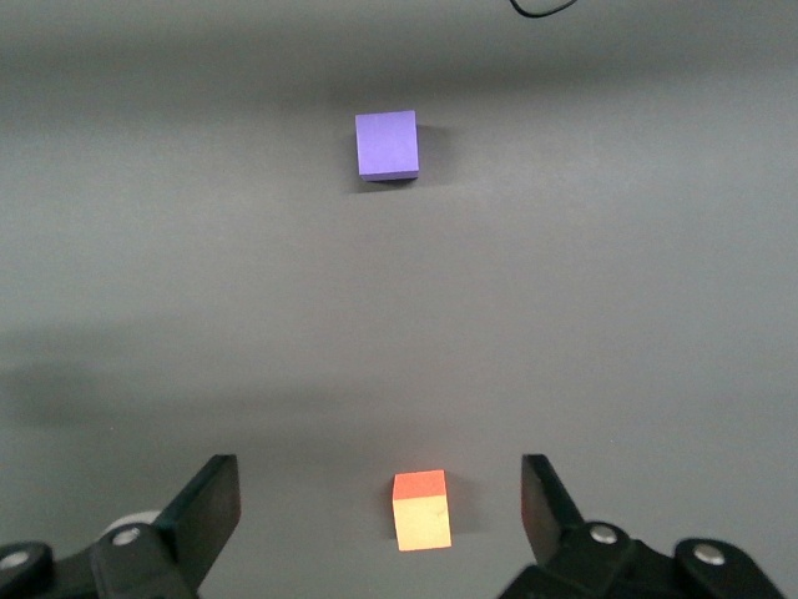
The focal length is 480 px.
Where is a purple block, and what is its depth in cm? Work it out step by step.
Location: (385, 145)
Endpoints: (357, 148), (418, 144)
Size in the image = √((418 - 357)² + (148 - 144)²) = 61 px
Real size ≈ 6.3 cm
Distance from the camera = focal length × real size / size in the image = 480 × 6.3 / 61 = 49.6 cm
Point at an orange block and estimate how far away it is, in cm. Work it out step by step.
Location: (422, 508)
Endpoints: (393, 513), (448, 508)
Size in the image = √((448 - 393)² + (513 - 508)²) = 55 px
Real size ≈ 6.1 cm
Distance from the camera = focal length × real size / size in the image = 480 × 6.1 / 55 = 53.2 cm
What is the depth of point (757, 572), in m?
0.093
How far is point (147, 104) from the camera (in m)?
0.553
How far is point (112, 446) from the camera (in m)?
0.602
